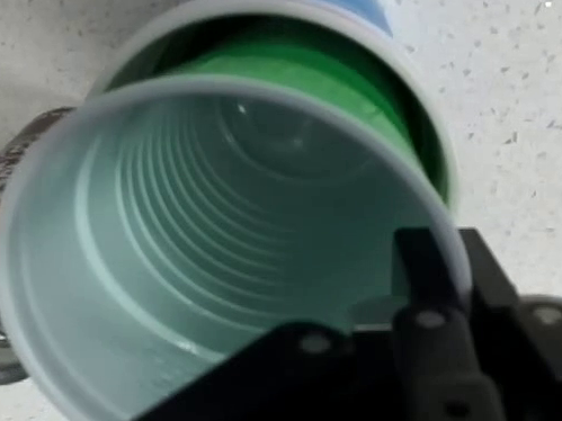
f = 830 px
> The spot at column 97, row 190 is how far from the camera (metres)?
0.174
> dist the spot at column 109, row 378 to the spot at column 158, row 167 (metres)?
0.052
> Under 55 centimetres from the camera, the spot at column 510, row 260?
Yes
